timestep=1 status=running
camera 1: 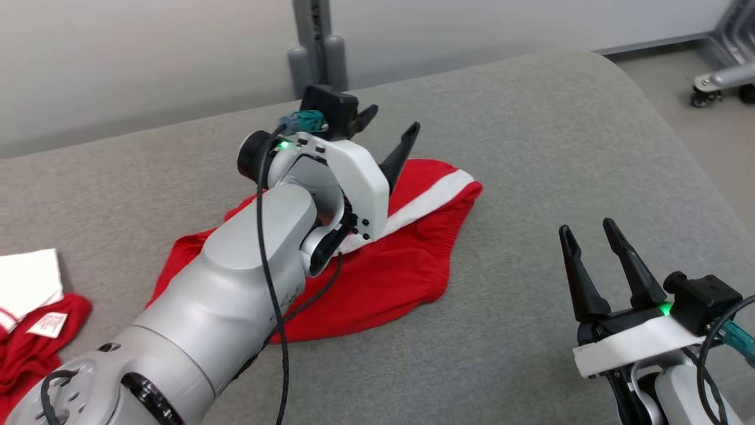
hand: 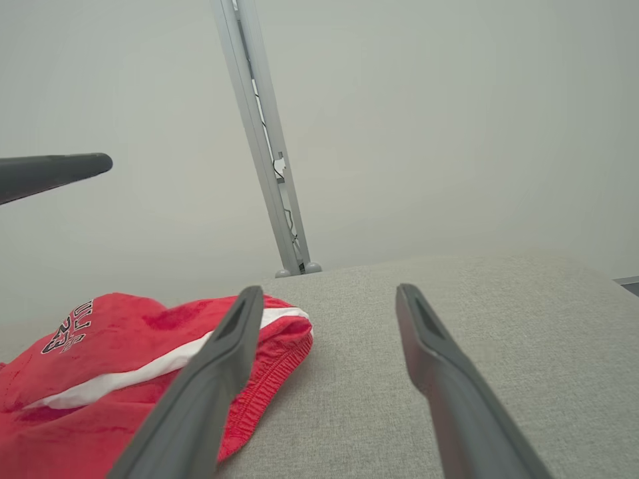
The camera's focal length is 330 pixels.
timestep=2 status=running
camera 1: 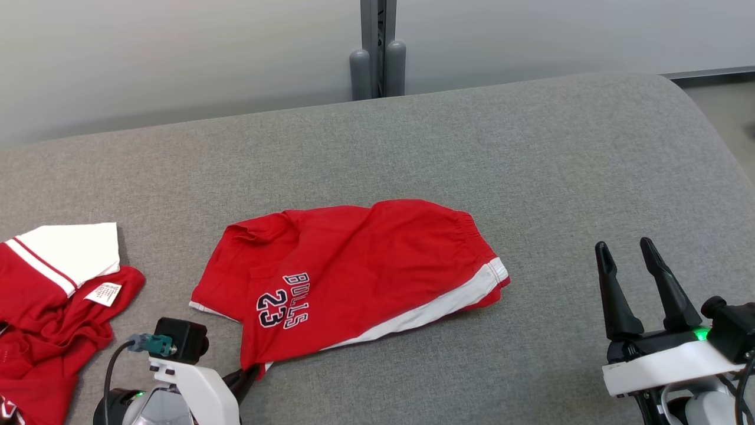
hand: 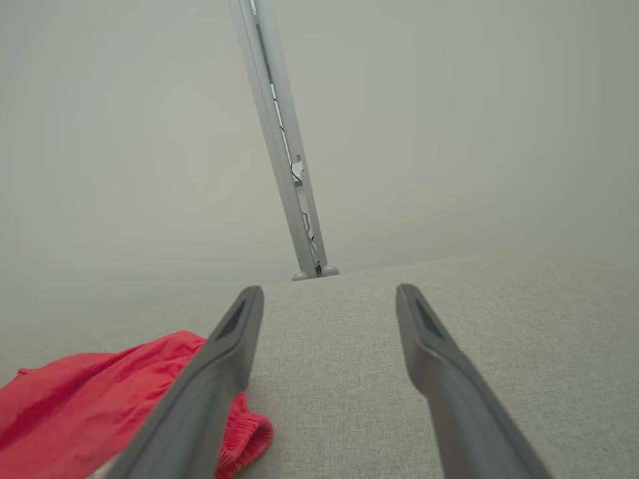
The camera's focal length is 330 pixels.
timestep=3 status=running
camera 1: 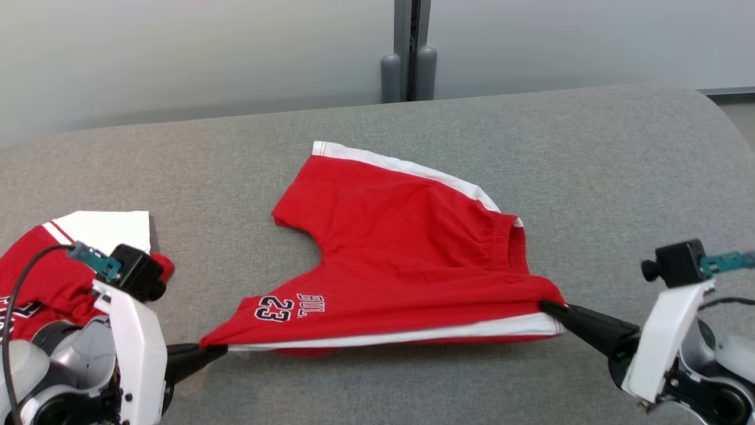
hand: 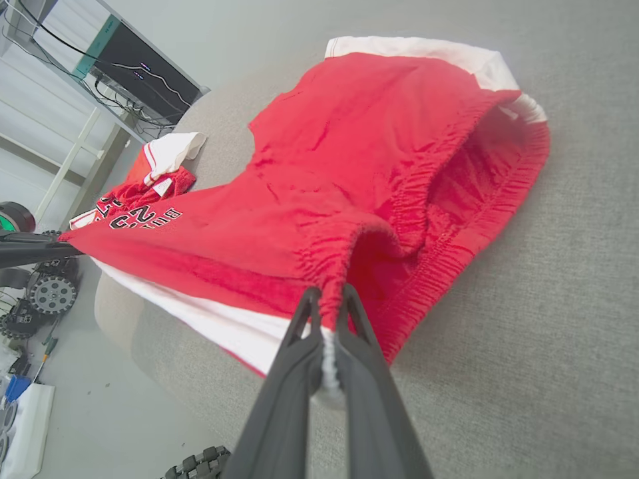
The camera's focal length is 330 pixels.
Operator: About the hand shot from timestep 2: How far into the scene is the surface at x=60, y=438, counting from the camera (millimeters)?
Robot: 230
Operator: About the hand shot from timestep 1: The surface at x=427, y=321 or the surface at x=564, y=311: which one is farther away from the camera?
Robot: surface at x=564, y=311
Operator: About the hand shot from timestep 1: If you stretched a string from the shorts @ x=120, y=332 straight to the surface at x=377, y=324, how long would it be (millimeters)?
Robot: 232
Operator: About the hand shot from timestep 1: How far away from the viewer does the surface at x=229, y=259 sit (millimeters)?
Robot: 770
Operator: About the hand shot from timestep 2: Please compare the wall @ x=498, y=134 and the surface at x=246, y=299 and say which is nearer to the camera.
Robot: surface at x=246, y=299
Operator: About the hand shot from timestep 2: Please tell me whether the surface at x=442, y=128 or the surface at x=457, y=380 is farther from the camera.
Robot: surface at x=442, y=128
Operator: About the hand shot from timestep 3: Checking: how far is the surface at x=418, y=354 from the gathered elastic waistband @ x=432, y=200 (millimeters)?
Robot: 86
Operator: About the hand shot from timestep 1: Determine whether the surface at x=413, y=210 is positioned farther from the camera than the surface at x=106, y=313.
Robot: Yes
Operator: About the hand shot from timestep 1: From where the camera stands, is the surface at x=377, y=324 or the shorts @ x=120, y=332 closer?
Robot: shorts @ x=120, y=332
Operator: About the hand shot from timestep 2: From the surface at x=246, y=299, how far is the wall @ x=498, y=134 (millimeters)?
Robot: 691
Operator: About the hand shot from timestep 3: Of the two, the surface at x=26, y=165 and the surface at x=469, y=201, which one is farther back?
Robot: surface at x=26, y=165
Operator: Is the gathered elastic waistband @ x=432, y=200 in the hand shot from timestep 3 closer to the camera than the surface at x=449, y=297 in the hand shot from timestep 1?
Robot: Yes
